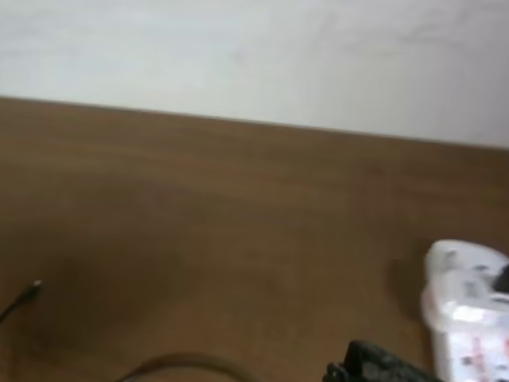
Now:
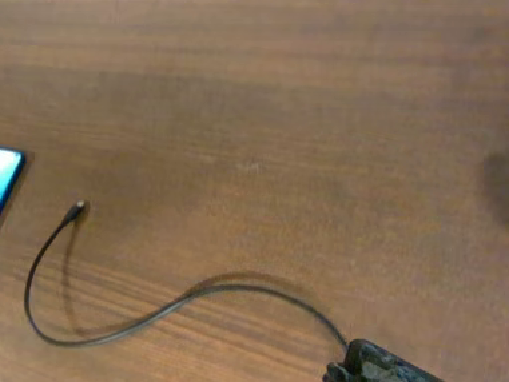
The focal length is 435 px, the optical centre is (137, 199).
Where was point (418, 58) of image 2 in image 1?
[331, 183]
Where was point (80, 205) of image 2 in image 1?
[37, 283]
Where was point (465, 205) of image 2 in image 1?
[375, 300]
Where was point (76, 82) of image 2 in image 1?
[43, 178]
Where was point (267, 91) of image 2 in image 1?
[212, 199]
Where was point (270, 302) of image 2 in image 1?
out of view
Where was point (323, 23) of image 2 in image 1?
[257, 151]
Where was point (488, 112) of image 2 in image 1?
[386, 228]
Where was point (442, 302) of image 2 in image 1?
out of view
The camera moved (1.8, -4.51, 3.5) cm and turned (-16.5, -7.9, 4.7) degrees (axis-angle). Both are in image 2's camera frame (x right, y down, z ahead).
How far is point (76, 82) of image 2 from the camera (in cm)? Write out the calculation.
Match in image 1: (43, 178)
Lens distortion: small
Without the rotation = (43, 178) rotated by (16.5, 7.9, -4.7) degrees = (95, 55)
Disparity in y = 55 − 82 = -27 px
Pixels from centre = 55 − 199 = -144 px
Depth = (focal length × move down − pixels from centre × move ahead) ÷ disparity = (435 × (-4.51) − (-144) × 3.5) ÷ (-27) = (-1961.85 − (-504)) ÷ (-27) = -1457.85 ÷ (-27) = 54.0 cm
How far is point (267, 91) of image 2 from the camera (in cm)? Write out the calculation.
Match in image 1: (212, 199)
Lens distortion: small
Without the rotation = (212, 199) rotated by (16.5, 7.9, -4.7) degrees = (275, 58)
Disparity in y = 58 − 91 = -33 px
Pixels from centre = 58 − 199 = -141 px
Depth = (focal length × move down − pixels from centre × move ahead) ÷ disparity = (435 × (-4.51) − (-141) × 3.5) ÷ (-33) = (-1961.85 − (-493.5)) ÷ (-33) = -1468.35 ÷ (-33) = 44.5 cm
